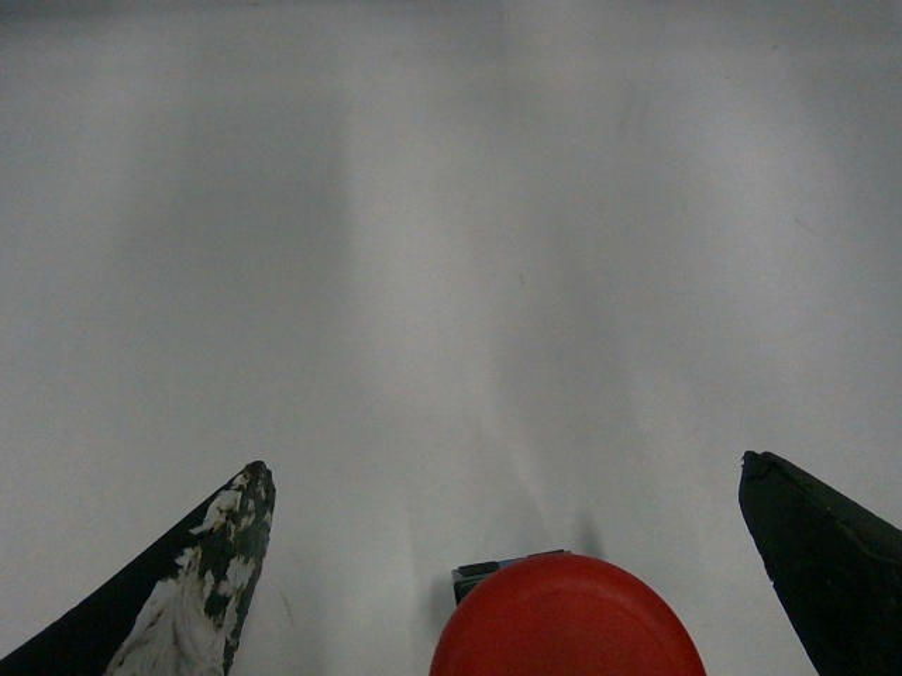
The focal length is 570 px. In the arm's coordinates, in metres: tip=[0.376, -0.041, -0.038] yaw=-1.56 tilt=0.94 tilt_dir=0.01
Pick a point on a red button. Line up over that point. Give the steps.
Red button: pixel (555, 613)
Going straight down, the gripper lands at: (499, 516)
Error right in the image ≈ 0.004 m
Error up in the image ≈ -0.022 m
Image right, in the arm's axes = (cos(yaw), sin(yaw)) = (cos(-1.56), sin(-1.56)) = (0.011, -1.000)
Image up, in the arm's axes = (-sin(yaw), cos(yaw)) = (1.000, 0.011)
Move = error right * image right + error up * image up = 0.004 * (0.011, -1.000) + (-0.022) * (1.000, 0.011) = (-0.022, -0.004) m
Goal = tip + move = (0.376, -0.041) + (-0.022, -0.004) = (0.354, -0.045) m
Length of the move = sqrt((-0.022)^2 + (-0.004)^2) = 0.022 m
Lined up before the move (within 0.02 m)? 0.022 >= 0.02, so no
